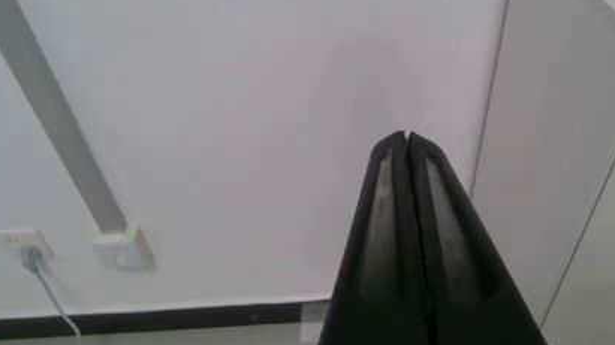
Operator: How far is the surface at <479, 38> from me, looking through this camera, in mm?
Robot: That's 571mm.
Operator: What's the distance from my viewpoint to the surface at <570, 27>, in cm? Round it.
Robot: That's 39cm.
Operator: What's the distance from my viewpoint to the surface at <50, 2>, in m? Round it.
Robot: Estimated at 0.57m.
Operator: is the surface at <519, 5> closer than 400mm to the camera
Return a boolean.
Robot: false
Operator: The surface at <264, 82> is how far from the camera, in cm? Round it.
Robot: Roughly 63cm from the viewpoint.
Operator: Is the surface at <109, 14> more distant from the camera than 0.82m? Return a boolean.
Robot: false
